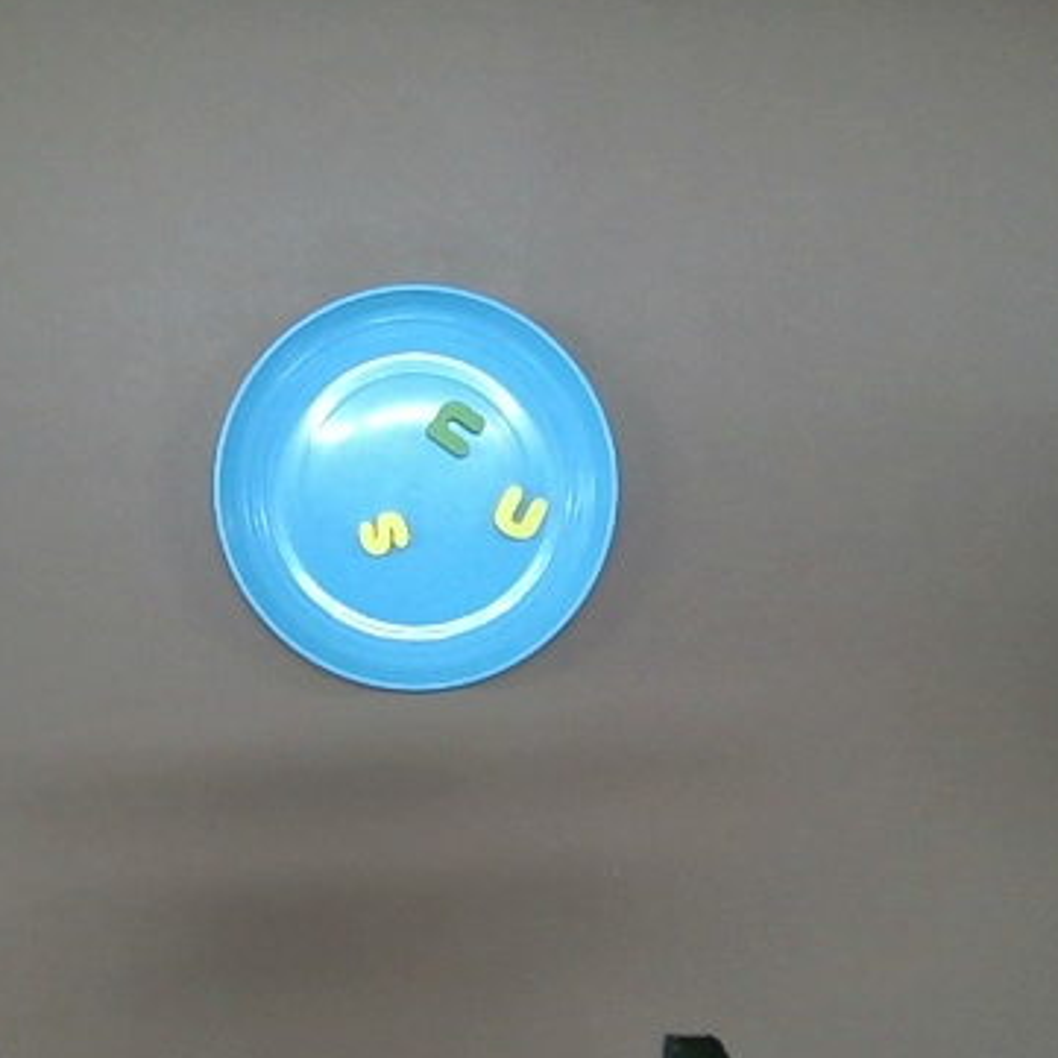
**Question:** Please check if the blue plate's width goes beyond 30 cm.
**Answer:** No.

**Question:** Say the depth of the blue plate.
**Answer:** 57.3 cm.

